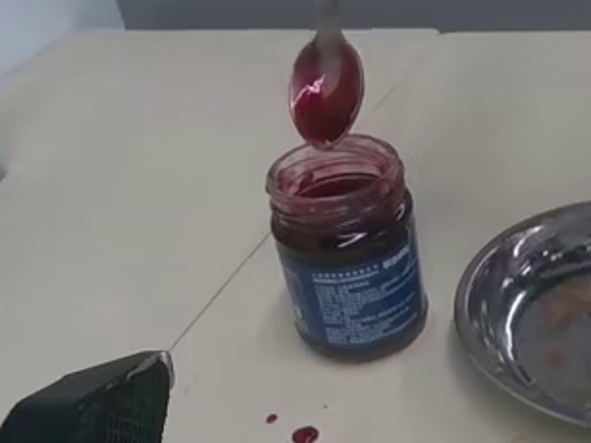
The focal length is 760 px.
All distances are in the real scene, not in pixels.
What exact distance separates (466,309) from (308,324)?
65 mm

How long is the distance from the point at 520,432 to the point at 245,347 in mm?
128

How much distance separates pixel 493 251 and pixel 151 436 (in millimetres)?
256

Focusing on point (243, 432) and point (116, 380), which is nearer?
point (116, 380)

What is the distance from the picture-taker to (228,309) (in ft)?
1.199

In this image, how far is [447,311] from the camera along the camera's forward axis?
33.2 centimetres

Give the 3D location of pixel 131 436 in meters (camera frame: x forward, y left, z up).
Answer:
(0.085, 0.018, -0.024)

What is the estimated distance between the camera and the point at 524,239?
329mm

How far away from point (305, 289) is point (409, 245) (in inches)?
1.75

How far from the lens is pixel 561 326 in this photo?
0.993 feet

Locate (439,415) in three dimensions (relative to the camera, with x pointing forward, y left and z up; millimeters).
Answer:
(283, -54, -74)

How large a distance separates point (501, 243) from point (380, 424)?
0.099 metres

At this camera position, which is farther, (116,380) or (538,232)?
(538,232)

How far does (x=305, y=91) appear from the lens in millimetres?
284

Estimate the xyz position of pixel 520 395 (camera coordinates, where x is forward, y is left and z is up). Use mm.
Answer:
(255, -77, -60)

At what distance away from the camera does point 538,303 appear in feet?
1.042

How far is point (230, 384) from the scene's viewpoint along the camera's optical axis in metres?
0.321

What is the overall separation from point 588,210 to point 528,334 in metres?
0.068

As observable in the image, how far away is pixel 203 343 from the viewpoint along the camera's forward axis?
0.347 meters

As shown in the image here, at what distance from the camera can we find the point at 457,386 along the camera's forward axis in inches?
11.58
